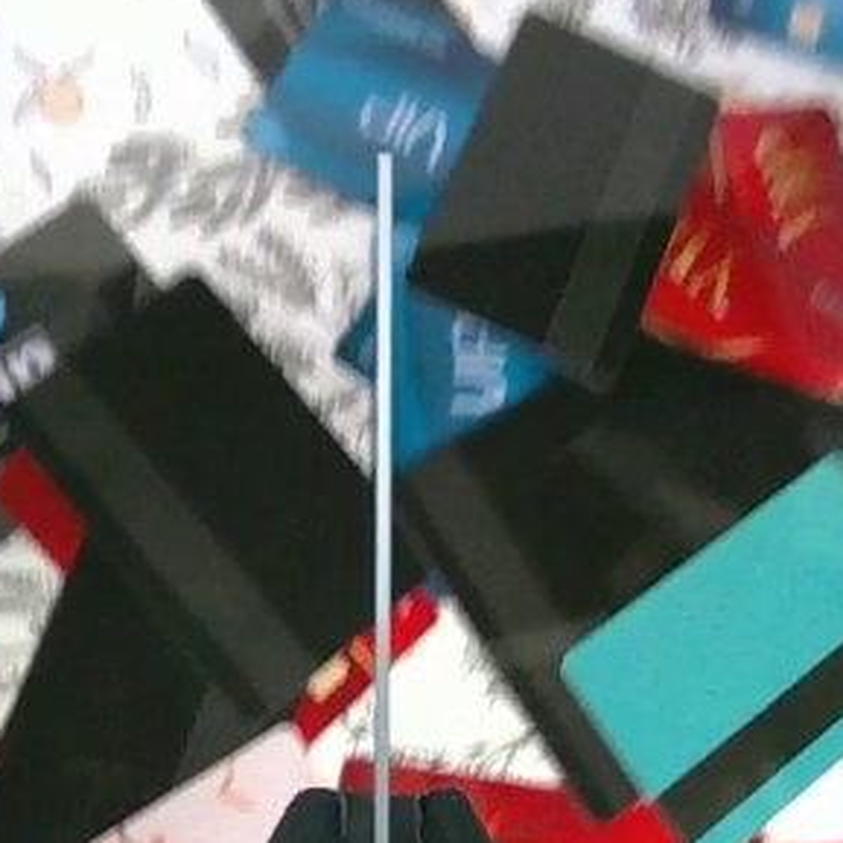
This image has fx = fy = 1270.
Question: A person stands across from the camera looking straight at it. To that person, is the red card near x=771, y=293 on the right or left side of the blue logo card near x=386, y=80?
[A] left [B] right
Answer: [A] left

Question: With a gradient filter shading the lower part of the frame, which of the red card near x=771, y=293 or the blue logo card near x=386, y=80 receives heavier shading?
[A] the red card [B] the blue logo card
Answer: [A] the red card

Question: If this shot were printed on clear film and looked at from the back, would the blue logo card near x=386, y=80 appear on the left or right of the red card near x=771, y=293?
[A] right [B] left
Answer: [A] right

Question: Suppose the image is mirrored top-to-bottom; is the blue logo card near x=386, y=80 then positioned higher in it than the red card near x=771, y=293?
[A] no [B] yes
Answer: [A] no

